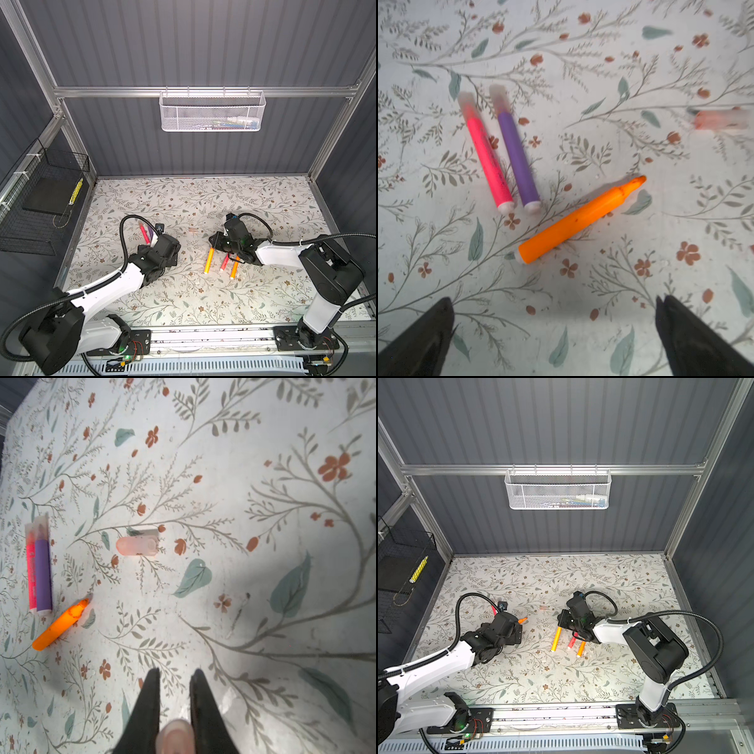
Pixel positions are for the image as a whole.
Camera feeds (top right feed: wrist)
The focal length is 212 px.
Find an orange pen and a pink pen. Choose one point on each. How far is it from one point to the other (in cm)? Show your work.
Orange pen: at (580, 219), depth ≈ 16.8 cm
Pink pen: at (487, 156), depth ≈ 19.5 cm
Offset across the image ≈ 9.7 cm
Depth offset = 19.5 − 16.8 = 2.7 cm
Total distance = √(offset across the image² + depth offset²) = √(9.7² + 2.7²) = 10.1 cm
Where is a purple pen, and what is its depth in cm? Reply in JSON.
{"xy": [517, 156], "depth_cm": 19.4}
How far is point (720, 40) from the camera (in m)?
0.213
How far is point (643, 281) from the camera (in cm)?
16.2
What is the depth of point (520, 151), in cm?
19.8
